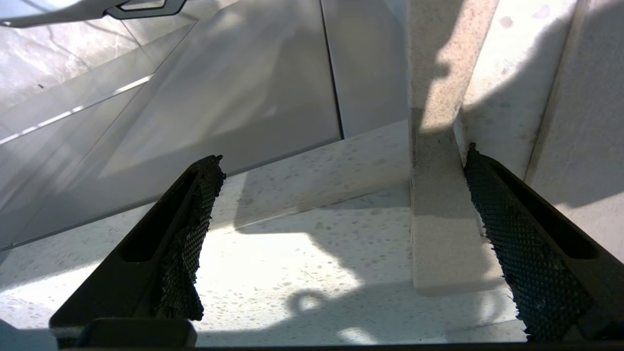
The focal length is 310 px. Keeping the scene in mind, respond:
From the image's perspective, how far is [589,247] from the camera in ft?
0.240

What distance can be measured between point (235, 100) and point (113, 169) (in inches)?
5.47

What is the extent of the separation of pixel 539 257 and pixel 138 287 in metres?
0.094

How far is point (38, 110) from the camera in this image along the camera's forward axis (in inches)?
28.08

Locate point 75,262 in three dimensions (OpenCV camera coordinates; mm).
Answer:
(-136, 49, 178)

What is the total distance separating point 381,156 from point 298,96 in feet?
0.499

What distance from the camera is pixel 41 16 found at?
23.31 inches

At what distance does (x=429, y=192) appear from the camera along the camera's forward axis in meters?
0.130

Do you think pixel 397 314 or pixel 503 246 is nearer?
pixel 503 246

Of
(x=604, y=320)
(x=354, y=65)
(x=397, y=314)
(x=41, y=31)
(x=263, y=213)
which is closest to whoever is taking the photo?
(x=604, y=320)

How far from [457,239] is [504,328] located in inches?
4.74

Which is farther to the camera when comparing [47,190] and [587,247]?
[47,190]

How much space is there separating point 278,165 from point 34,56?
110.5cm

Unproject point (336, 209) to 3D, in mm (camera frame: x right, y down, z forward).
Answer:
(11, 15, 143)

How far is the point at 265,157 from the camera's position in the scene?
0.222m

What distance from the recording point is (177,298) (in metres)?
0.079

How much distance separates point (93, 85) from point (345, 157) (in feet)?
2.418

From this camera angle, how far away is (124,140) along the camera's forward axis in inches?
14.14

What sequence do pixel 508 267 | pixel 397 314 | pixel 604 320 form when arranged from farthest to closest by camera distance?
pixel 397 314 > pixel 508 267 > pixel 604 320

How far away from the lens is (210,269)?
0.173 meters

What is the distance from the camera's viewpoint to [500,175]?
0.099 m

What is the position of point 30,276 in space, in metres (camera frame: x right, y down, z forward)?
(-0.167, 0.059, 0.184)

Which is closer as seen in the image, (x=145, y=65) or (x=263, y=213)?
(x=263, y=213)
